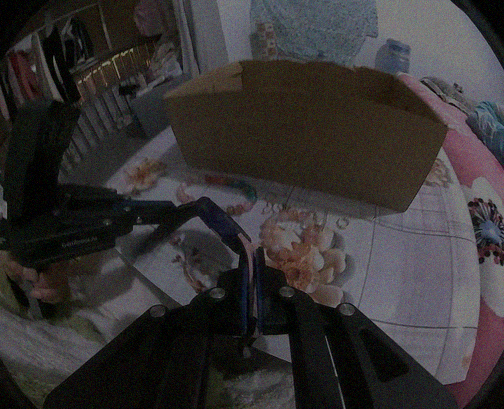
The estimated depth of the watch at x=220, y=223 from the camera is 14.1 cm.
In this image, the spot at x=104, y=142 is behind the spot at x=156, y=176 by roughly 147.6 cm.
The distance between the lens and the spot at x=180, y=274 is 17.6 cm.
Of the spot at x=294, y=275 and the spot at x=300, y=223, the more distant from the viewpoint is the spot at x=300, y=223.
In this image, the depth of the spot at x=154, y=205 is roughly 16.3 cm.
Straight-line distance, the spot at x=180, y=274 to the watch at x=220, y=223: 8.0 cm.
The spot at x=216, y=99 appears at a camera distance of 17.6 cm.
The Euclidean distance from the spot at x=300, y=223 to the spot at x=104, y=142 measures 253.3 cm.
